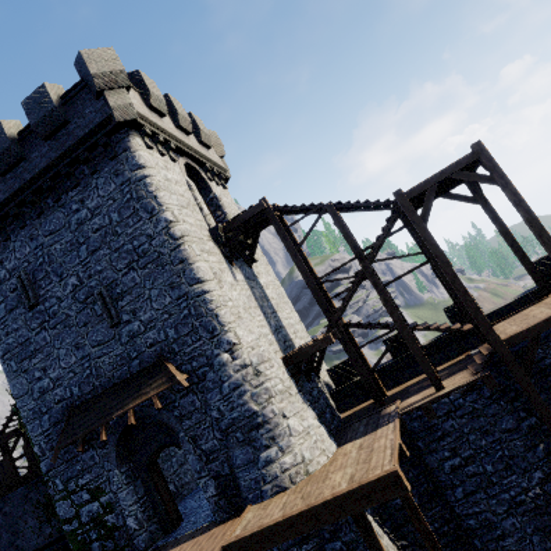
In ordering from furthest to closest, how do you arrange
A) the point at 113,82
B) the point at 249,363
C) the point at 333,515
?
the point at 113,82 > the point at 249,363 > the point at 333,515

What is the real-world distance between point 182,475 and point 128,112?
55.3 ft

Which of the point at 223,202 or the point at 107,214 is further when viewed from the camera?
the point at 223,202

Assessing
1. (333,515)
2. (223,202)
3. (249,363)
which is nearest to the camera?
(333,515)

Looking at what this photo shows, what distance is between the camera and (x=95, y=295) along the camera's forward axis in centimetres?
1649

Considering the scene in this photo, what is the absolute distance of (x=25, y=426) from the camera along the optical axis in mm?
17467

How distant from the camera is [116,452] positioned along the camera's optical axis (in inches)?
638

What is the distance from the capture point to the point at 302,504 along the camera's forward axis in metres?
12.0

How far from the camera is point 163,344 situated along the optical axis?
1581 cm

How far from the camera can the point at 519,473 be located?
14.9m

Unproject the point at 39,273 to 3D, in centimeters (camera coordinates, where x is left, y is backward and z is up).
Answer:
(961, -1735, 11)

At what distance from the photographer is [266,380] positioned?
14946 millimetres

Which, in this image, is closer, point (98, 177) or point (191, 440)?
point (191, 440)

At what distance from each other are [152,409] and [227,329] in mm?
4041

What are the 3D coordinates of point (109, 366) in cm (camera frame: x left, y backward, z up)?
(628, -1640, -337)

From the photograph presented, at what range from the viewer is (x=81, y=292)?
1679 centimetres

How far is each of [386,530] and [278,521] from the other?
5257 millimetres

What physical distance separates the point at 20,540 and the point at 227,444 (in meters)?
12.2

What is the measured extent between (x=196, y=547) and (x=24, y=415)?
8.93m

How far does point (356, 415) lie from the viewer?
1917cm

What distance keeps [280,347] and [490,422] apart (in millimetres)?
7789

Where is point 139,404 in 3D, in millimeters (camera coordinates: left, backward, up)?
(4741, -15268, -4397)

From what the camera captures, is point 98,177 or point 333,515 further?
point 98,177
